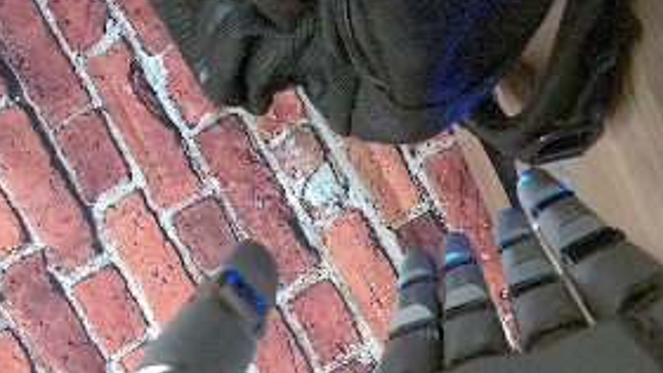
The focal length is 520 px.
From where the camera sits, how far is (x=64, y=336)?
635 millimetres

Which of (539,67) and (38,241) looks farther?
(38,241)

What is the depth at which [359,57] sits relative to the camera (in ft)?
0.517

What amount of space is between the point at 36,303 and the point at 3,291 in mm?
39

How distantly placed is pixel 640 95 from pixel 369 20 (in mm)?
155

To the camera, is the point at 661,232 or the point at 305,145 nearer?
the point at 661,232

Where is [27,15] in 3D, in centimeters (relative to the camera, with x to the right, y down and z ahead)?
(-33.5, -17.3, 65.5)

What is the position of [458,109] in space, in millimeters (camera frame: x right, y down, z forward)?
(41, -22, 165)

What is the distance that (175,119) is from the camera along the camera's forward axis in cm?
63.7

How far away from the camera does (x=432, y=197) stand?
1.968 ft

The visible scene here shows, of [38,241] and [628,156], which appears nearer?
[628,156]

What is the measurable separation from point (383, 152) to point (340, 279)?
5.69 inches

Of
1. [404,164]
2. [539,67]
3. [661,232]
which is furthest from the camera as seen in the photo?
[404,164]

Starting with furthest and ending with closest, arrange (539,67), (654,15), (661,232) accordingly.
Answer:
(539,67), (661,232), (654,15)

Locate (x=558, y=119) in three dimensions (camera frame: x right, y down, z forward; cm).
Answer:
(9.8, -2.6, 21.7)

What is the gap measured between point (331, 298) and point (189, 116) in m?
0.251

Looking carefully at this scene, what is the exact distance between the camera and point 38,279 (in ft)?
2.102

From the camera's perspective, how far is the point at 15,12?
656 millimetres

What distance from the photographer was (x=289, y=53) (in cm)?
24.1

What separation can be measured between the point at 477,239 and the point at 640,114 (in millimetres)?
385

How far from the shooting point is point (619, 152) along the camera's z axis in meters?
0.249

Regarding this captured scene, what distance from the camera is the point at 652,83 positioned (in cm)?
20.3
